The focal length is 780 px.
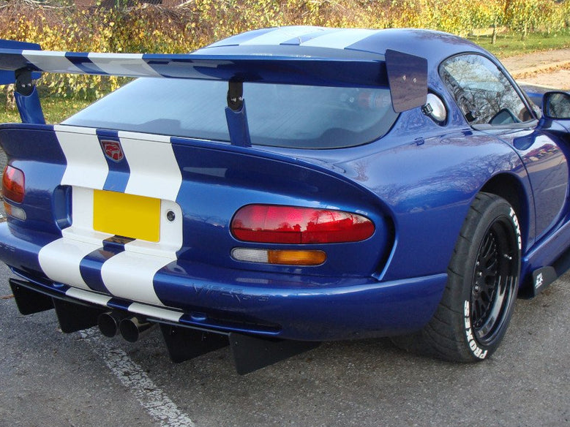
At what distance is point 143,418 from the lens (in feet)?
9.58

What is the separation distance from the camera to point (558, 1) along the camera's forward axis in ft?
114

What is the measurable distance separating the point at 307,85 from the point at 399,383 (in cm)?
125

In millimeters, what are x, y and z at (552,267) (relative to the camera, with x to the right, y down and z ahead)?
(1338, 272, 3875)

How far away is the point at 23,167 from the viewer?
126 inches

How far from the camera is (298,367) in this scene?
334cm

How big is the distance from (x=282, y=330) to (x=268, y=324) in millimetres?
53

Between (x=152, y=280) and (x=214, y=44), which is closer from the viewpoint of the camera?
(x=152, y=280)

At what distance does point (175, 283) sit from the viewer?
8.79ft

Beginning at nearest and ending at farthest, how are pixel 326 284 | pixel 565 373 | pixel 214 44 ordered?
pixel 326 284
pixel 565 373
pixel 214 44

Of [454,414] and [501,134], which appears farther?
[501,134]

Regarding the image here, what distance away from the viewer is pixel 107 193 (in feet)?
9.62

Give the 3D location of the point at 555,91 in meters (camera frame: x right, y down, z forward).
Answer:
(1.47, -0.66, 4.21)

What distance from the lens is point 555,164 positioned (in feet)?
12.7

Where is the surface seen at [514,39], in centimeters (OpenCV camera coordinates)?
(740, -559, 2491)

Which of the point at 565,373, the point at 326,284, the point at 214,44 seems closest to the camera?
the point at 326,284

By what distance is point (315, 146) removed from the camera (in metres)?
2.84

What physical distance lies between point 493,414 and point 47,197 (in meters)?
1.90

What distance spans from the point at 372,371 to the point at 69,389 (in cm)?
124

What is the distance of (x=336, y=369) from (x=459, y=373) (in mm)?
517

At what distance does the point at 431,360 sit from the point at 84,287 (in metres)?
1.49

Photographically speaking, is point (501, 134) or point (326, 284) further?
point (501, 134)

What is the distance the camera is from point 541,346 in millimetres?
3544
